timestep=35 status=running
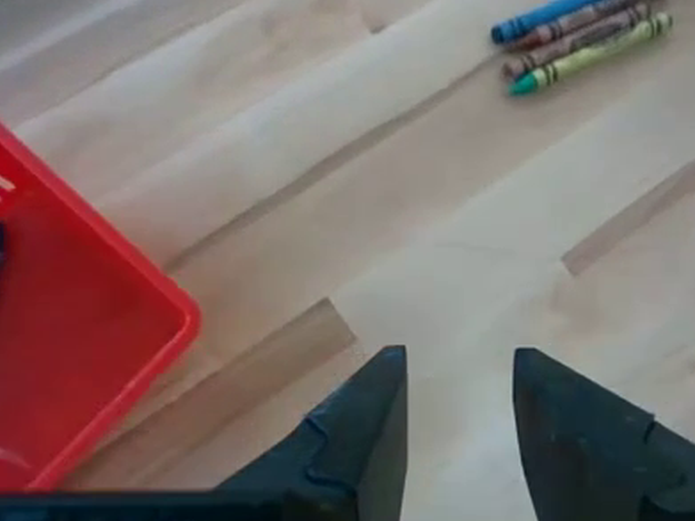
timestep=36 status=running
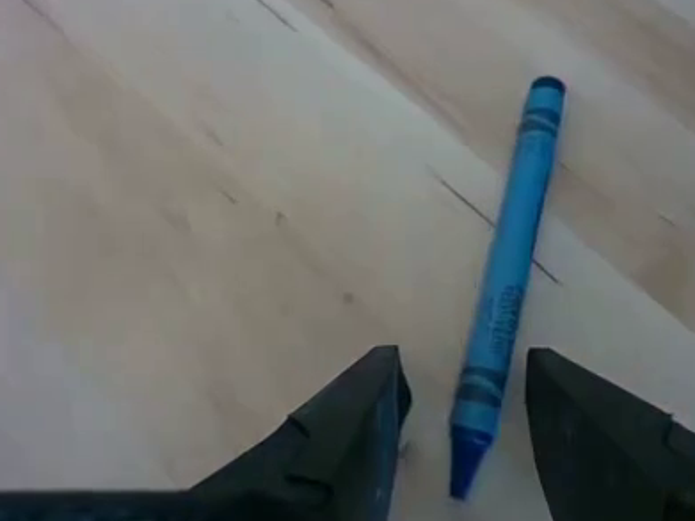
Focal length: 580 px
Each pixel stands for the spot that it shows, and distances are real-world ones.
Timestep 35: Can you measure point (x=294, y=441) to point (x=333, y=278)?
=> 0.180 metres
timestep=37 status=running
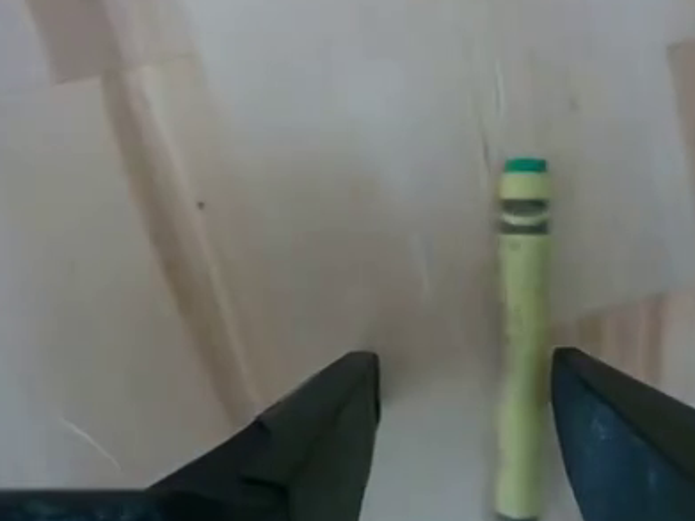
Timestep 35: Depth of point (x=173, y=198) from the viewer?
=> 0.253 metres
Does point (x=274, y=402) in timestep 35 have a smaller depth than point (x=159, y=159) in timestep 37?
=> nope
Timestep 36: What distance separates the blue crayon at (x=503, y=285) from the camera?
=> 0.110 metres
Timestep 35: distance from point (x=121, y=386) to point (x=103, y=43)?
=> 0.147 metres
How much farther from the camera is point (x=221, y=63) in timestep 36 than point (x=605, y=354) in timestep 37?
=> 0.035 metres
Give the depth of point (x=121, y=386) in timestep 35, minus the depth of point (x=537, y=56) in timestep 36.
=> 0.099 metres
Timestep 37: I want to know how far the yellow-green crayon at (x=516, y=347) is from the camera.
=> 0.100 metres
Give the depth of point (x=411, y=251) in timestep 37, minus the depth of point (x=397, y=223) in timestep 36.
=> -0.022 metres
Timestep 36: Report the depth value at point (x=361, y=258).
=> 0.118 metres
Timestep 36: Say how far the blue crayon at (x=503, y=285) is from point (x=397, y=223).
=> 0.026 metres
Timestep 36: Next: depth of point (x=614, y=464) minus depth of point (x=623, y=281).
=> -0.048 metres
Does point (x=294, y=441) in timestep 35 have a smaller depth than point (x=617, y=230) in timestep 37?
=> yep
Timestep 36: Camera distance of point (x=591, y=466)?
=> 0.073 metres
